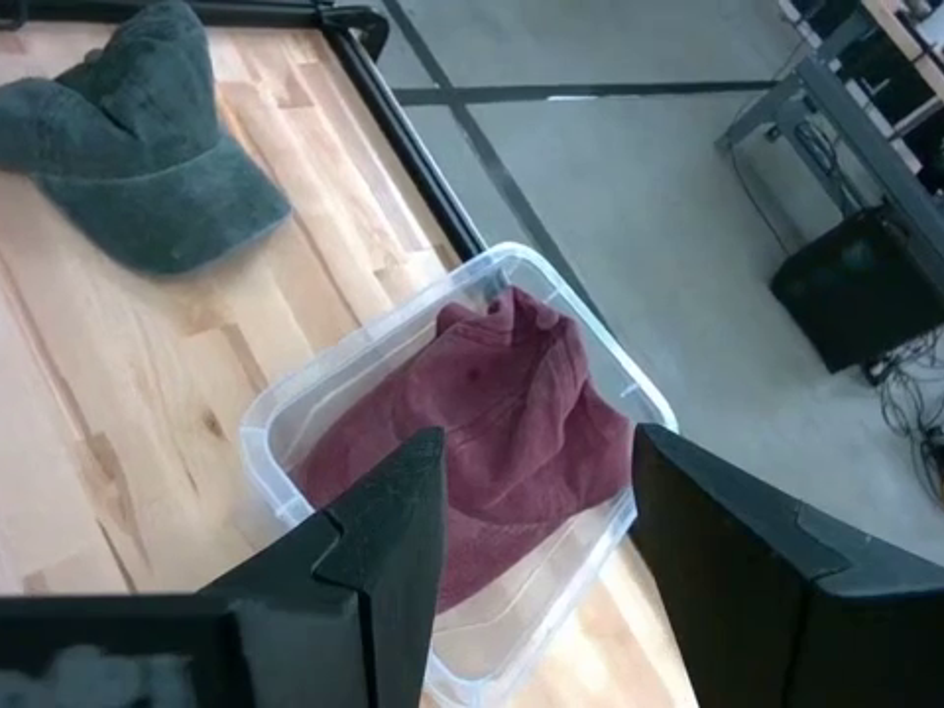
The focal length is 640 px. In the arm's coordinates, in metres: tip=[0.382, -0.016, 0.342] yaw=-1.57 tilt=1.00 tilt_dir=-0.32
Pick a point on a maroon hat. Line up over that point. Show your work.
Maroon hat: pixel (496, 443)
Where the gripper would land: (243, 665)
Error right in the image: about 0.105 m
Error up in the image: about 0.116 m
Image right, in the arm's axes = (cos(yaw), sin(yaw)) = (cos(-1.57), sin(-1.57)) = (0.001, -1.000)
Image up, in the arm's axes = (-sin(yaw), cos(yaw)) = (1.000, 0.001)
Move = error right * image right + error up * image up = 0.105 * (0.001, -1.000) + 0.116 * (1.000, 0.001) = (0.116, -0.105) m
Target = tip + move = (0.382, -0.016) + (0.116, -0.105) = (0.498, -0.121) m
Length of the move = sqrt(0.116^2 + (-0.105)^2) = 0.156 m
Lined up to begin with (within 0.02 m)? 0.156 >= 0.02, so no
